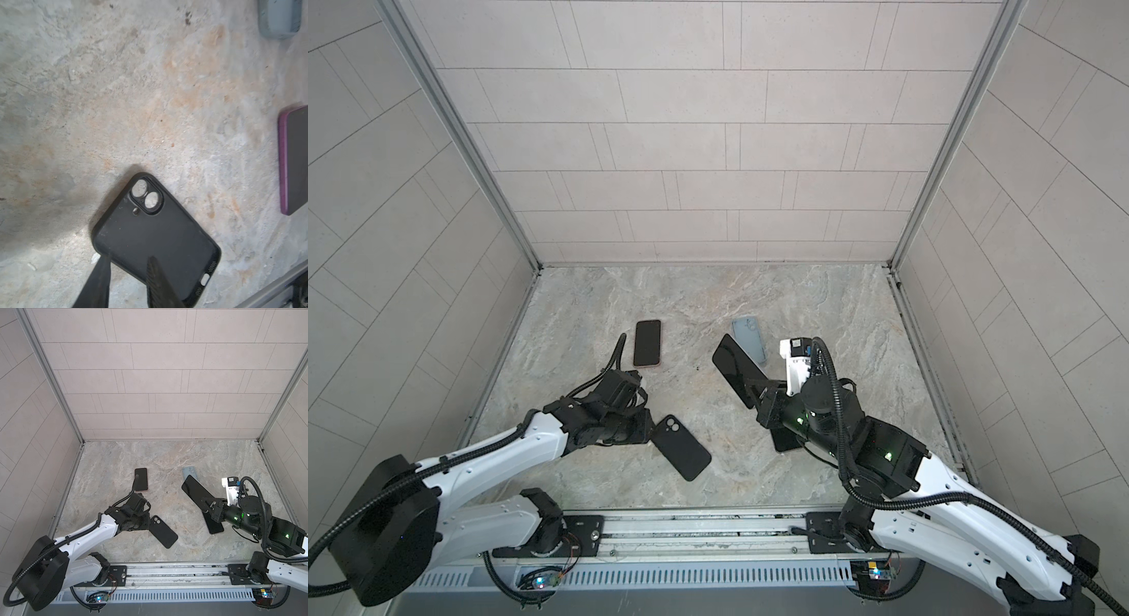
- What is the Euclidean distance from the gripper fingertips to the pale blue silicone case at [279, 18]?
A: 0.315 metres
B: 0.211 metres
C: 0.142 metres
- A
